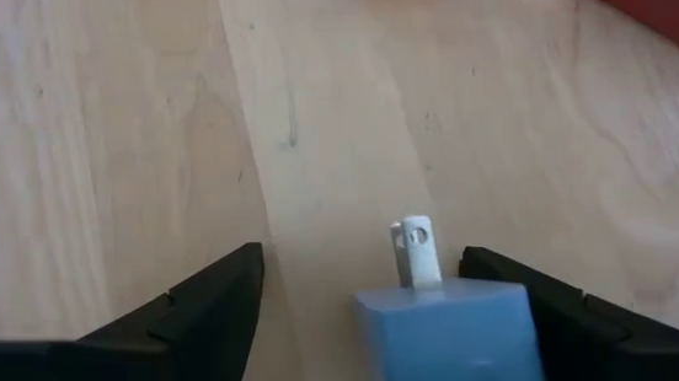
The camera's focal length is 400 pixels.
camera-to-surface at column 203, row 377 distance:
67 millimetres
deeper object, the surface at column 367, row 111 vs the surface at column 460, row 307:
the surface at column 367, row 111
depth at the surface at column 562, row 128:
110 millimetres
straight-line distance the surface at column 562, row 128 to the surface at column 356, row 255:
66 millimetres
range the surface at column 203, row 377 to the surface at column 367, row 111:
73 millimetres
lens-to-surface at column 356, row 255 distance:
101 millimetres
